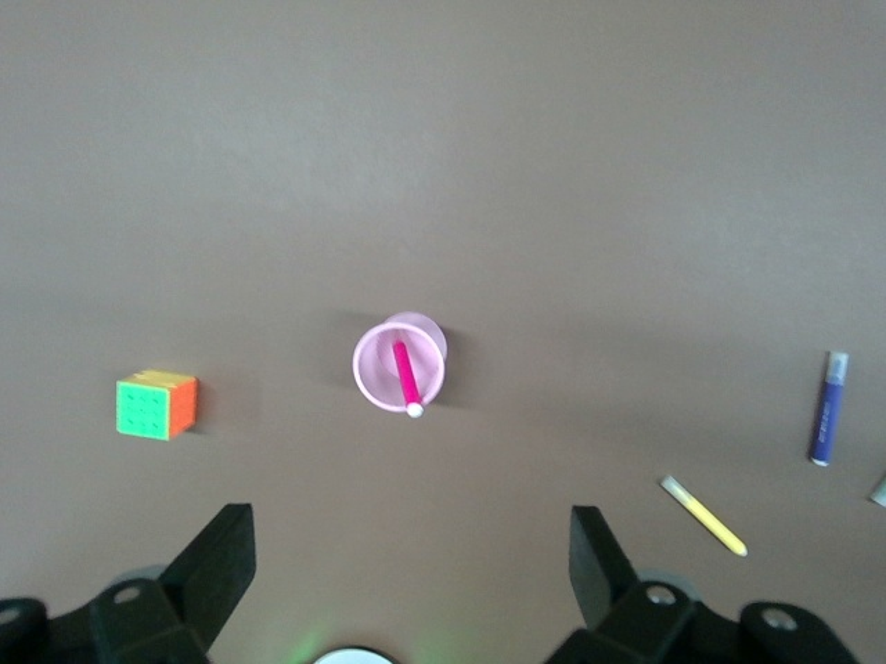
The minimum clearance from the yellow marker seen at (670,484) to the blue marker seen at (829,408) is 12 centimeters.
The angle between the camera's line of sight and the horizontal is 79°.
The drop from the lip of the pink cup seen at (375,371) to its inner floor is 9 centimeters.
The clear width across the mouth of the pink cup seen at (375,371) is 8 centimeters.
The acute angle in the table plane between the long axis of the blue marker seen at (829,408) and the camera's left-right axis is 85°.
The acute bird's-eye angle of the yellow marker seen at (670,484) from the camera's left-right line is 43°.
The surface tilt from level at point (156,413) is 1°.
